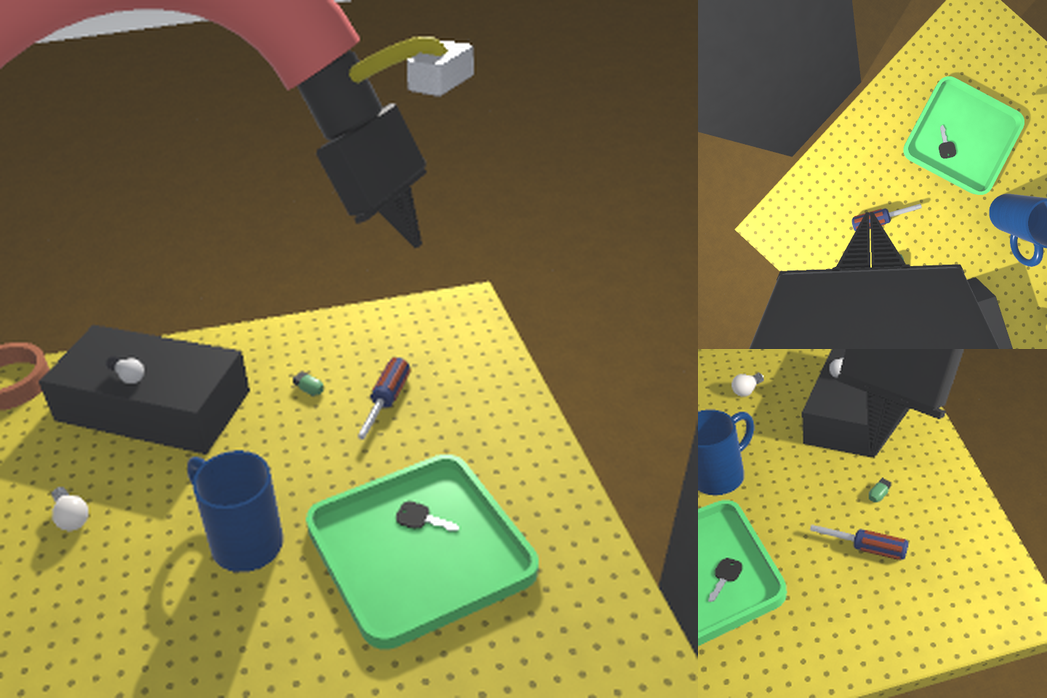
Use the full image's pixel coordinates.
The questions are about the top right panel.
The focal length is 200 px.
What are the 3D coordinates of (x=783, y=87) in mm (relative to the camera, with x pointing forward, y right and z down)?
(715, -314, -312)

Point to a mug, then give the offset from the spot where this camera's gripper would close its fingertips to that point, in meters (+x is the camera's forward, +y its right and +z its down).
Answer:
[1042,223], offset (0.156, 0.263, 0.045)

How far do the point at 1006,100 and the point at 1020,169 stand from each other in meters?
0.122

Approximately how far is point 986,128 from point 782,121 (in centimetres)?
79.8

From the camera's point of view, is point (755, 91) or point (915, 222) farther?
point (755, 91)

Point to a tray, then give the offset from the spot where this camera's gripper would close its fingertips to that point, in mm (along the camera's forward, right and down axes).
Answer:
[970,134], offset (192, 171, -100)

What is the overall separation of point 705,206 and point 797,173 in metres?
1.270

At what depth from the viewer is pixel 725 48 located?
46.1cm

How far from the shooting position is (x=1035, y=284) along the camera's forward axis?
343 millimetres

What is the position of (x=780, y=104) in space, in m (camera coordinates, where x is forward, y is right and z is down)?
(0.774, -0.354, -0.268)

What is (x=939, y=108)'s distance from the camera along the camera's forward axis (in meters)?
0.345

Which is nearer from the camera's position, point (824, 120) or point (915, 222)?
point (915, 222)

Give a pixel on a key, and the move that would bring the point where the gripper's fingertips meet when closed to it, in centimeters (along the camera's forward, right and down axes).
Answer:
[946,146], offset (18.8, 12.7, -7.8)

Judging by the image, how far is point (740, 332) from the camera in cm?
121.5

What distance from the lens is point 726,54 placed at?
18.69 inches

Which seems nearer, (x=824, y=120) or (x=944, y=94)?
(x=944, y=94)

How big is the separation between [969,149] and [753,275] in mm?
1412

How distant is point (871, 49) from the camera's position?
1.247 metres

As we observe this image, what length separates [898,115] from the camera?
347 mm

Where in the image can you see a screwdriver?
(882, 215)

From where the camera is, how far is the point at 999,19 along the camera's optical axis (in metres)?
0.351
